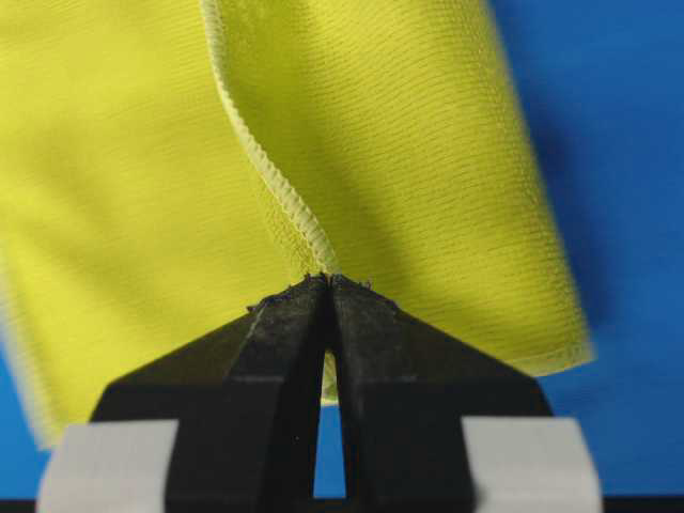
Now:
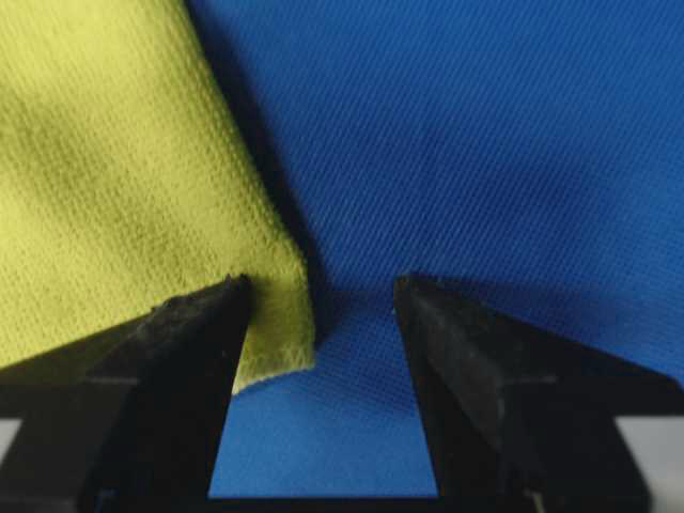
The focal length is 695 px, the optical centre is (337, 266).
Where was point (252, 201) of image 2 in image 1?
moved
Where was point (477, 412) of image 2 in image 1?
on the gripper
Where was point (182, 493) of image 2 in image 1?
on the gripper
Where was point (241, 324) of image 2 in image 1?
on the gripper
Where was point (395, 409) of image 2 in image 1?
hidden
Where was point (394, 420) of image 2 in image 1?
hidden
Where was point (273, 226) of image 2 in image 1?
moved
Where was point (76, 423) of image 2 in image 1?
on the gripper
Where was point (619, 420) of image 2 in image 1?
on the gripper
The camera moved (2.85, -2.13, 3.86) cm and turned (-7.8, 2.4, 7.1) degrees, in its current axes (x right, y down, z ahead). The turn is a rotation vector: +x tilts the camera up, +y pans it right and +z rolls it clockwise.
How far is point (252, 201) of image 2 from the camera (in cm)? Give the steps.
Same point in image 1: it moved, so can't triangulate
Depth by eye ≈ 15.4 cm
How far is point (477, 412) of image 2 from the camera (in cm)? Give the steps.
Same point in image 1: it moves with the camera, so can't triangulate
Depth by eye ≈ 10.5 cm
